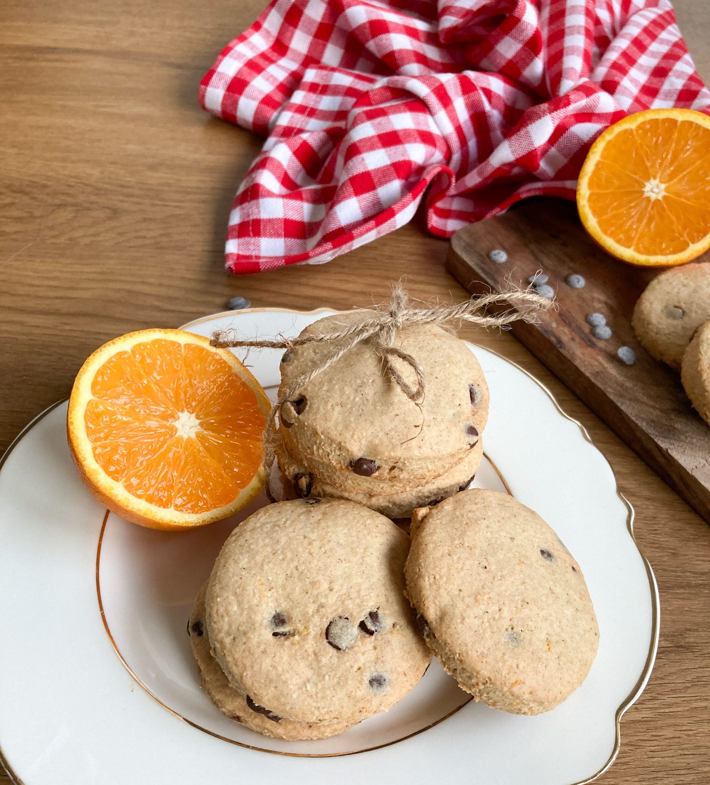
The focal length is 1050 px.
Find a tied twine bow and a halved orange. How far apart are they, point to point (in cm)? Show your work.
Tied twine bow: at (386, 337), depth ≈ 33.0 cm
Halved orange: at (167, 429), depth ≈ 36.6 cm
Offset in the image plane ≈ 8.1 cm
Depth offset = 36.6 - 33.0 = 3.6 cm
Total distance = sqrt(offset in the image plane^2 + depth offset^2) = sqrt(8.1^2 + 3.6^2) = 8.9 cm
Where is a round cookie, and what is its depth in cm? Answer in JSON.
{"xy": [500, 600], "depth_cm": 31.9}
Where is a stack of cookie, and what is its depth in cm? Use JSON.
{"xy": [308, 621], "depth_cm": 31.7}
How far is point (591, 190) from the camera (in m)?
0.463
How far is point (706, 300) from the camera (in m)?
0.432
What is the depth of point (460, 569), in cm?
32.2
